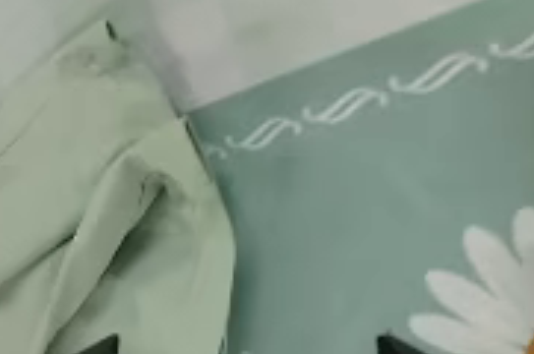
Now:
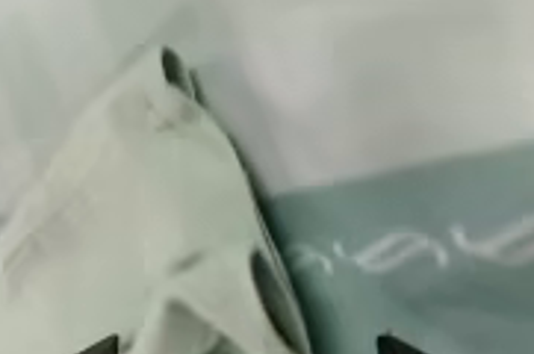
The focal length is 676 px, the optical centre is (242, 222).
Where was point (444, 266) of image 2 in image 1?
[298, 134]
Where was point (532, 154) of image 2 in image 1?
[340, 54]
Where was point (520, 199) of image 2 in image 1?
[337, 81]
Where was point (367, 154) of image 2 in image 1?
[248, 72]
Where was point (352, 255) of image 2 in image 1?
[239, 142]
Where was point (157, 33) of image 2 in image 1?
[99, 13]
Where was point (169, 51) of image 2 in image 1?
[109, 23]
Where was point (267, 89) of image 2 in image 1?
[181, 41]
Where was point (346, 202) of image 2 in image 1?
[235, 107]
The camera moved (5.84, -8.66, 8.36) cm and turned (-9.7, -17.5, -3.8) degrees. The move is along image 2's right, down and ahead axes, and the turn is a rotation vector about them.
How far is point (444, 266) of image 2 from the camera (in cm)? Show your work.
Same point in image 1: (298, 134)
Lens distortion: small
Corrected for the turn = (298, 134) rotated by (9.7, 17.5, 3.8) degrees = (536, 13)
Disparity in y = 13 - 266 = -253 px
Pixels from centre = 13 - 222 = -209 px
Depth = (focal length × move down - pixels from centre × move ahead) / disparity = (676 × (-8.66) - (-209) × 8.36) / (-253) = (-5854.16 - (-1747.24)) / (-253) = -4106.92 / (-253) = 16.2 cm
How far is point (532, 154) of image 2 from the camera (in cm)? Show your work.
Same point in image 1: (340, 54)
Lens distortion: small
Corrected for the turn = (340, 54) rotated by (9.7, 17.5, 3.8) degrees = (600, -85)
Disparity in y = -85 - 154 = -239 px
Pixels from centre = -85 - 222 = -307 px
Depth = (focal length × move down - pixels from centre × move ahead) / disparity = (676 × (-8.66) - (-307) × 8.36) / (-239) = (-5854.16 - (-2566.52)) / (-239) = -3287.64 / (-239) = 13.8 cm
